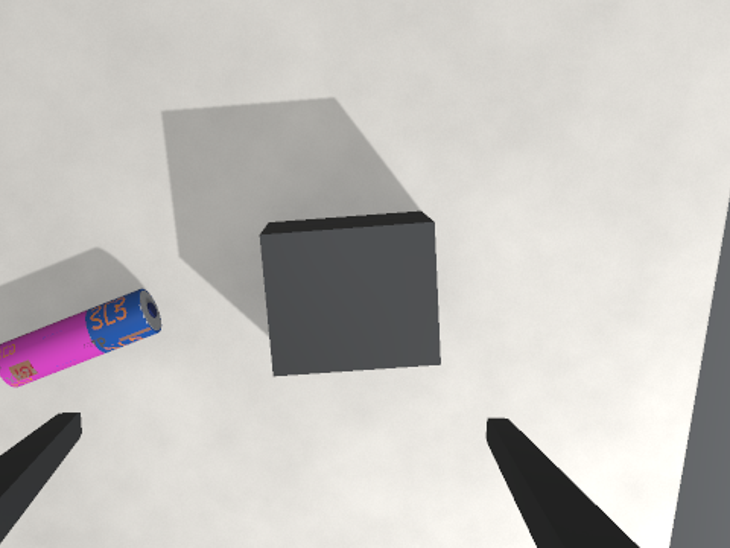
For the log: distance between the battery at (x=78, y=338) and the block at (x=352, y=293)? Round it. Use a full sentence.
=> Taking depth into account, the battery at (x=78, y=338) and the block at (x=352, y=293) are 5 in apart.
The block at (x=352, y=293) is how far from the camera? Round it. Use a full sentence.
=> The block at (x=352, y=293) lies at roughly 10 in from the camera.
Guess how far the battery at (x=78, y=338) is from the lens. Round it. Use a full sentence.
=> By my estimate, the battery at (x=78, y=338) is 11 in from the camera.
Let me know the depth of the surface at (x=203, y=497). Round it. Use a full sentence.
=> The surface at (x=203, y=497) appears at a camera distance of 13 in.
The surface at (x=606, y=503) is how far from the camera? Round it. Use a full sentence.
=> In camera coordinates, the surface at (x=606, y=503) has a depth of 13 in.
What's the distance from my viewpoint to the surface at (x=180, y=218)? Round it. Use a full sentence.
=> The camera sees the surface at (x=180, y=218) at a depth of 12 in.
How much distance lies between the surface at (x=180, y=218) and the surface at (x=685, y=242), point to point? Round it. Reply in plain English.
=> Straight-line distance, the surface at (x=180, y=218) to the surface at (x=685, y=242): 9 in.
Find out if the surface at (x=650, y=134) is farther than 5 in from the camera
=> yes
